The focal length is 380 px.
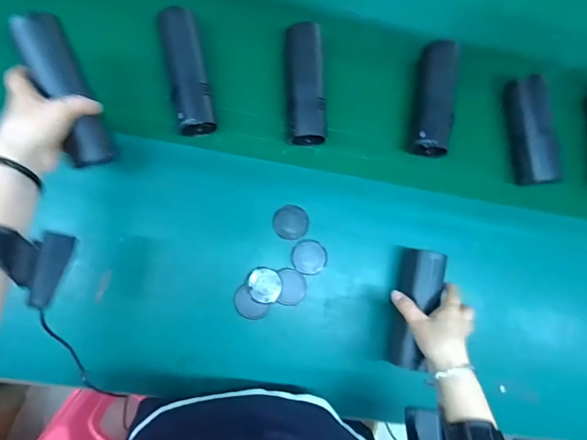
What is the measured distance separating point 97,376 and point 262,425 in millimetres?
256

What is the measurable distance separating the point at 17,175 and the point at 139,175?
20.1 cm

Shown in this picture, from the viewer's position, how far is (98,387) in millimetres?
487

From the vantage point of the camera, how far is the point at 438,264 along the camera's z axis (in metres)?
0.524

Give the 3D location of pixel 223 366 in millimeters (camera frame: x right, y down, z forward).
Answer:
(-106, 221, 561)

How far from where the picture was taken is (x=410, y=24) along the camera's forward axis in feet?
3.108

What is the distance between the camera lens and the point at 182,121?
0.506 meters

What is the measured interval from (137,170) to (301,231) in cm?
24.7

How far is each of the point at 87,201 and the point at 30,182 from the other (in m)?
0.156

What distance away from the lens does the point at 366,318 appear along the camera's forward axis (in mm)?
553

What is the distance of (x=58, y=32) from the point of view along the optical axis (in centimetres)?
42.2

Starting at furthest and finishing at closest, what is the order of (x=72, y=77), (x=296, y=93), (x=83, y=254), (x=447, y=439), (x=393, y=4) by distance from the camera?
(x=393, y=4) → (x=296, y=93) → (x=83, y=254) → (x=72, y=77) → (x=447, y=439)

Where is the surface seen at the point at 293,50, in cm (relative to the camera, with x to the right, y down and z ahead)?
(-0.1, -24.0, 55.3)

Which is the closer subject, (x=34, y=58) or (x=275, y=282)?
(x=34, y=58)

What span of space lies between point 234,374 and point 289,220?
24.5 centimetres

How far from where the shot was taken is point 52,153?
0.375 meters

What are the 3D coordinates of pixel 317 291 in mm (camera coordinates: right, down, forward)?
(34, 103, 543)

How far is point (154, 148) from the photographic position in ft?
1.748

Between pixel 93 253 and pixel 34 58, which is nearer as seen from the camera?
pixel 34 58

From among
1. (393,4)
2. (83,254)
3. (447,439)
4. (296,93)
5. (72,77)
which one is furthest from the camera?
(393,4)

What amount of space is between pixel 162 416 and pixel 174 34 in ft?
1.599

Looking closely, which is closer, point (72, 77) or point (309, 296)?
point (72, 77)

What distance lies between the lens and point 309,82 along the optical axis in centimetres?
55.3
